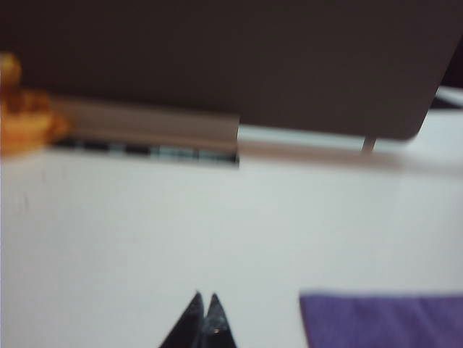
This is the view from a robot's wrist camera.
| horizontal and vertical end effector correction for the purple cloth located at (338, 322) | 4.4in to the right, 8.7in down. |
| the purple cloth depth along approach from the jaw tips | 6.4in. |
